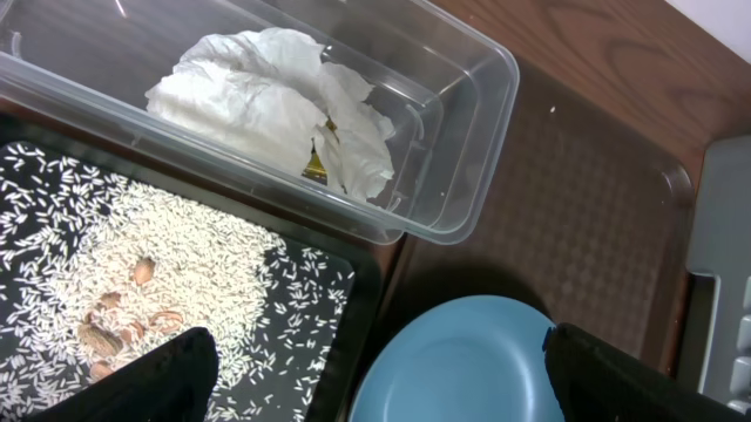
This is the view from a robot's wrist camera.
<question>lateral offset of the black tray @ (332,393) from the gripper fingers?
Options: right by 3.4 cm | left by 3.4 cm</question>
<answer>left by 3.4 cm</answer>
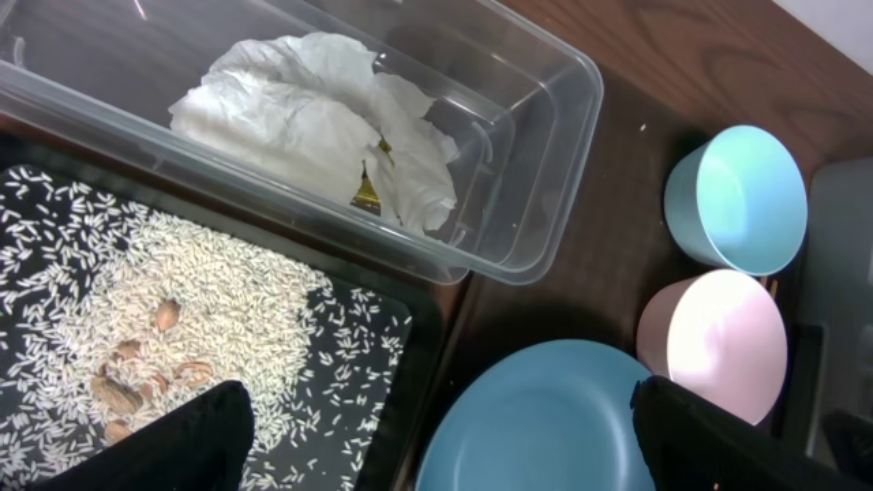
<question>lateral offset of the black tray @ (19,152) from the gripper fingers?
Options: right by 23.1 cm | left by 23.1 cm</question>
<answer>left by 23.1 cm</answer>
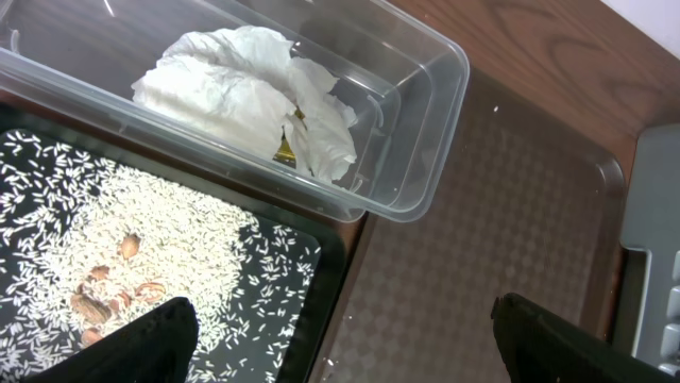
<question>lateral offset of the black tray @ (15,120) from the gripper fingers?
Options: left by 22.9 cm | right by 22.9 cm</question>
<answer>left by 22.9 cm</answer>
